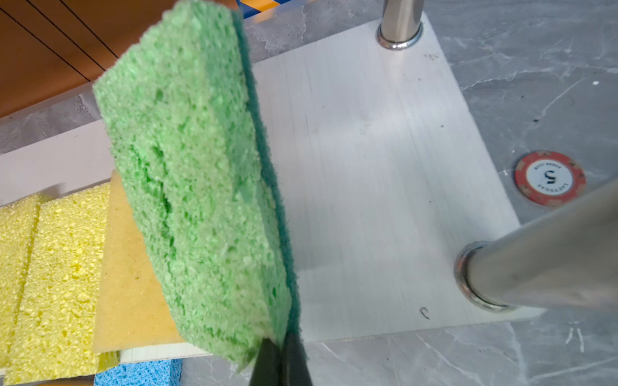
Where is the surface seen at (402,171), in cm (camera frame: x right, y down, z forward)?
(5.5, -1.2, 16.4)

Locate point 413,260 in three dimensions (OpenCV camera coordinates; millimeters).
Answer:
(55, 34, 147)

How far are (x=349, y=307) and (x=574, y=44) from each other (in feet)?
0.916

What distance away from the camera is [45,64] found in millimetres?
356

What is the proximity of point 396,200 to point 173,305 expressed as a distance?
0.128 meters

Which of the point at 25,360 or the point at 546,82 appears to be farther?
the point at 546,82

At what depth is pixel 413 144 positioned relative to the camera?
6.62 inches

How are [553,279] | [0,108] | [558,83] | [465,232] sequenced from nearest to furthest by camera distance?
[553,279] → [465,232] → [558,83] → [0,108]

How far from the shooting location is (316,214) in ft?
0.539

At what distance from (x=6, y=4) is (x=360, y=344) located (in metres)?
0.529

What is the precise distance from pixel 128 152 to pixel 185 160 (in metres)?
0.036

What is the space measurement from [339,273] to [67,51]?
484 mm

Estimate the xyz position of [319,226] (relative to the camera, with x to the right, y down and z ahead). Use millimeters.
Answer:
(5, 19, 161)

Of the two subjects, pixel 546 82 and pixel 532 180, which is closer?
pixel 532 180

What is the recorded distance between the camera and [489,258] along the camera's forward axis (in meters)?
0.120

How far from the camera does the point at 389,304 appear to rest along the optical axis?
0.464ft

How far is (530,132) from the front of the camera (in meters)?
0.225

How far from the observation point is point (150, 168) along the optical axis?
92mm

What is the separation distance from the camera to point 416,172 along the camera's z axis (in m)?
0.162

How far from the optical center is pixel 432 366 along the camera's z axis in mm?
184

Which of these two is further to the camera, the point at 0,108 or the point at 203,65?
the point at 0,108

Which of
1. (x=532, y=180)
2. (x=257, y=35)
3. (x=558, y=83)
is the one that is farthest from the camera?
(x=257, y=35)

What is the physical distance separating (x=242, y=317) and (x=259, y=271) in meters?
0.021
